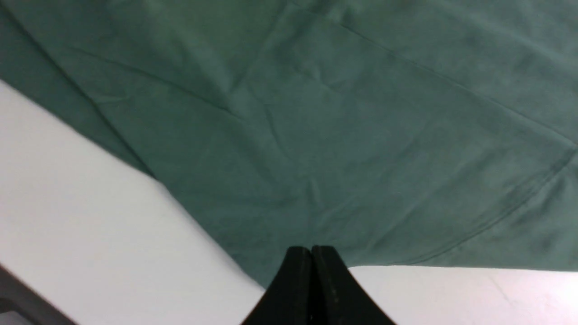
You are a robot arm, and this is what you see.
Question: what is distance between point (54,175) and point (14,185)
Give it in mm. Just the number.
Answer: 32

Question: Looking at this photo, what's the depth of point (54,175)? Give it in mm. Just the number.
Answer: 312

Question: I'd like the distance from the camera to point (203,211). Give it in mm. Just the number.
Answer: 306

